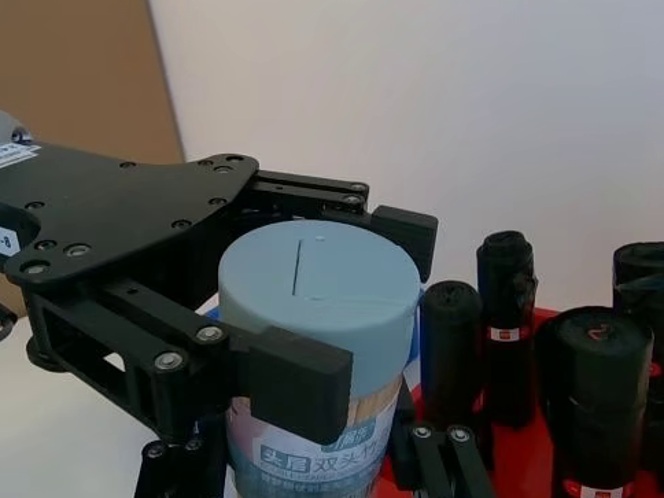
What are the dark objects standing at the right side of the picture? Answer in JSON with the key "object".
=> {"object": "black rolls"}
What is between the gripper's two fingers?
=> A round container with a lid is between the gripper's fingers.
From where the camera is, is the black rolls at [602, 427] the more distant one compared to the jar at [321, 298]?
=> Yes.
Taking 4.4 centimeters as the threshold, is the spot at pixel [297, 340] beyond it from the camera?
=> Yes.
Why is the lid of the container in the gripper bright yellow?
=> The lid isn't yellow; it is a pale blue.
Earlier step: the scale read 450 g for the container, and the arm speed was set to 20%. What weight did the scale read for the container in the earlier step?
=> The scale read 450 g for the container.
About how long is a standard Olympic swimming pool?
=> A standard Olympic swimming pool is 50 metres long.
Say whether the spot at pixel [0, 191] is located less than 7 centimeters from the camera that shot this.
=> No.
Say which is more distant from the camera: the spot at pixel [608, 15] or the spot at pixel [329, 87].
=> The spot at pixel [329, 87].
